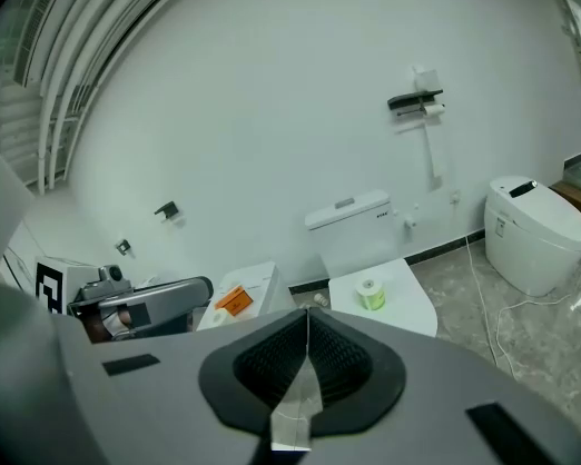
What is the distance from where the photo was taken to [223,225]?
3.976 feet

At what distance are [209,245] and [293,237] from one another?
70.6 cm

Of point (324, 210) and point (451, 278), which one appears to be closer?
point (324, 210)

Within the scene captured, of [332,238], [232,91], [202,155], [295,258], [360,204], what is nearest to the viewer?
[360,204]

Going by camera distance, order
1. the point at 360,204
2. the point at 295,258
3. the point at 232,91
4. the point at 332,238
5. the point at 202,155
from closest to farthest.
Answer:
the point at 360,204
the point at 332,238
the point at 232,91
the point at 202,155
the point at 295,258

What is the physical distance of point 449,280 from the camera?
0.815 meters

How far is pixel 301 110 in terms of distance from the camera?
30.51 inches

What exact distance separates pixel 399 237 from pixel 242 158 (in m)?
1.149

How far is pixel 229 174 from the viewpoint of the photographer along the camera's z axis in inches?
40.05

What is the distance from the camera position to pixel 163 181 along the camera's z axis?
1134 millimetres

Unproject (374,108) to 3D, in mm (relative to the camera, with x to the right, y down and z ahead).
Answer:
(432, -658, 692)

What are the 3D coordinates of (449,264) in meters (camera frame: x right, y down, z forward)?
(1.126, 0.243, 0.898)

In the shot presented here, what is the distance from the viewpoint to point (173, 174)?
1.090 meters

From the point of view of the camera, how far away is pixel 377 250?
701mm

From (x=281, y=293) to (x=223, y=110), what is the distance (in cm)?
112.8

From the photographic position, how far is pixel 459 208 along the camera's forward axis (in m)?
0.820

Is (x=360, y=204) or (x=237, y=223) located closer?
(x=360, y=204)

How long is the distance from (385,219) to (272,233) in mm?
753

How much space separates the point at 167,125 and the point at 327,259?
1363 millimetres

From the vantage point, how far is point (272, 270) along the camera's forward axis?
0.939 metres

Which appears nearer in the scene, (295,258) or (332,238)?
(332,238)

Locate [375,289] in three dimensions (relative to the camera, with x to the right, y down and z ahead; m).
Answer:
(0.282, 0.196, 0.508)

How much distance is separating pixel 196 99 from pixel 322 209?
104.0 cm
